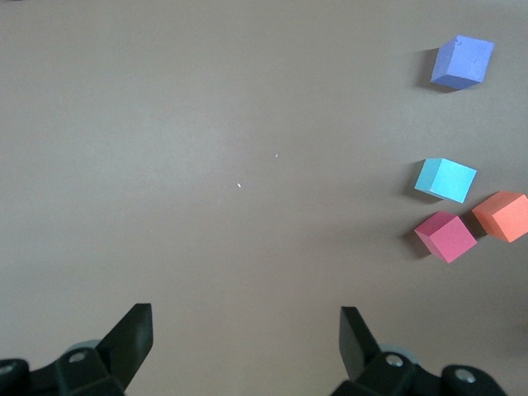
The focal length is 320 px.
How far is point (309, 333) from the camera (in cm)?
63.2
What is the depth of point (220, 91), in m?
0.587
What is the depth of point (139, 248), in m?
0.624
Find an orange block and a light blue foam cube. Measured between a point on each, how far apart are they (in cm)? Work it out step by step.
Orange block: at (501, 214), depth: about 53.6 cm
Light blue foam cube: at (446, 179), depth: about 53.6 cm
Difference across the image: about 11.1 cm
Depth difference = 53.6 - 53.6 = 0.0 cm
Distance = sqrt(difference across the image^2 + depth difference^2) = sqrt(11.1^2 + 0.0^2) = 11.1 cm
